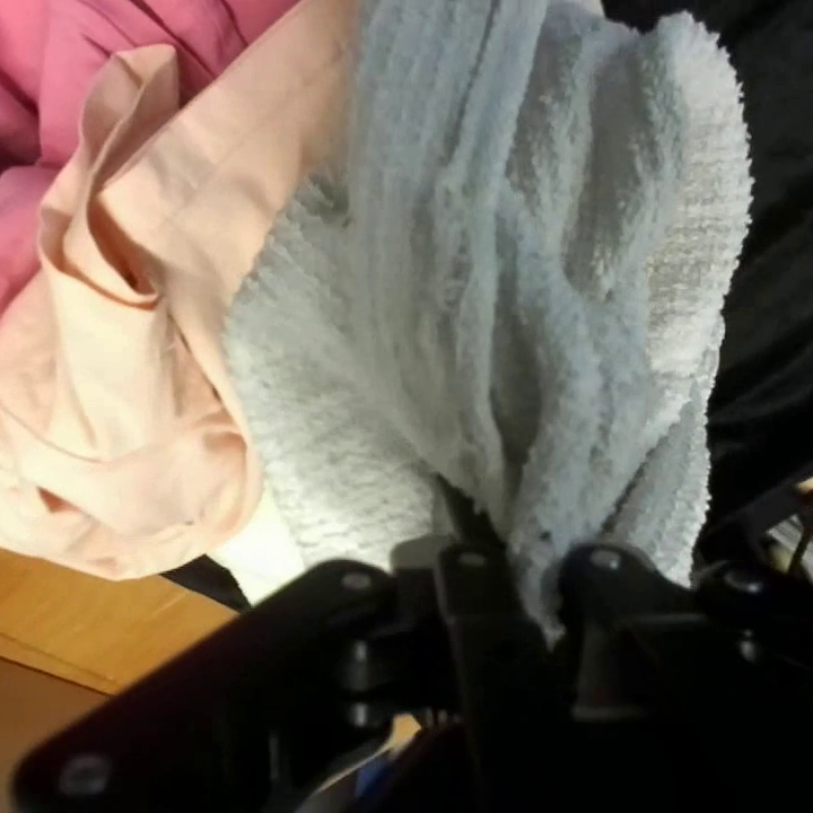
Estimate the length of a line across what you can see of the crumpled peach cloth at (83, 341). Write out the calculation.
Actual size ≈ 20.2 cm
Edges: (39, 558), (144, 46)
Apparent size = √((144 − 39)² + (558 − 46)²) = 523 px
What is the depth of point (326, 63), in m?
0.258
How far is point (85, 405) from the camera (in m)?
0.285
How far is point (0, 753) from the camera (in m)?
0.528
